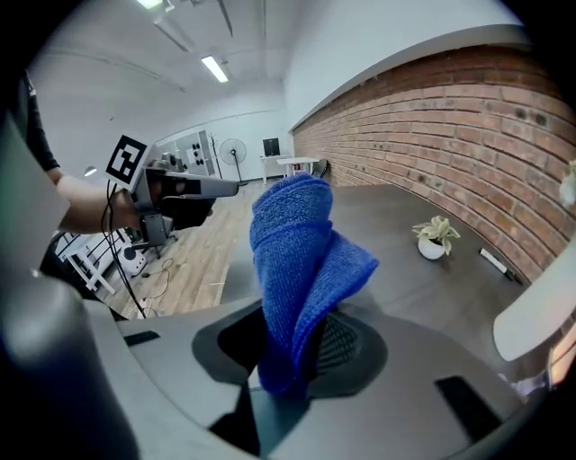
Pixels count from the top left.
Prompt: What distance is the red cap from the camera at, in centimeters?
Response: Not found

Prompt: Point to a blue cloth, then give the depth in centimeters.
Response: (301, 251), 8.0 cm

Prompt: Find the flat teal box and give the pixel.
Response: Not in view

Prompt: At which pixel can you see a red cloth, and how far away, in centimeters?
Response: Not found

Prompt: Distance of the spot at pixel (271, 107) from the lens, in centimeters?
Response: Approx. 295.2 cm

